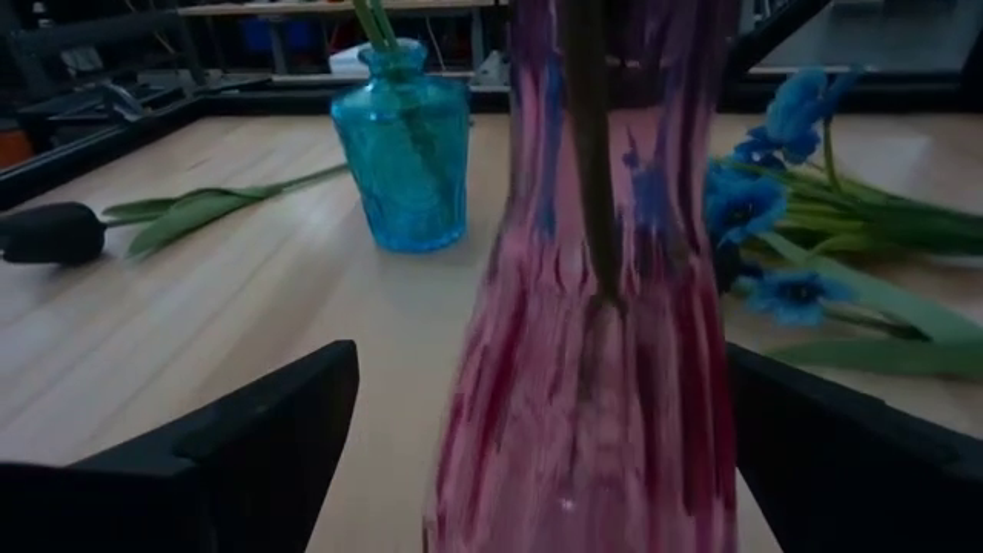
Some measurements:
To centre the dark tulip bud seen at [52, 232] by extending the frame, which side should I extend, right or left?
Left

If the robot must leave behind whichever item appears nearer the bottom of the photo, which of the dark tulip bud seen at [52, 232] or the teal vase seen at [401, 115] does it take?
The teal vase

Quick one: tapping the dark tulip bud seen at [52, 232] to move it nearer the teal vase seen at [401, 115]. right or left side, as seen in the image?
Left

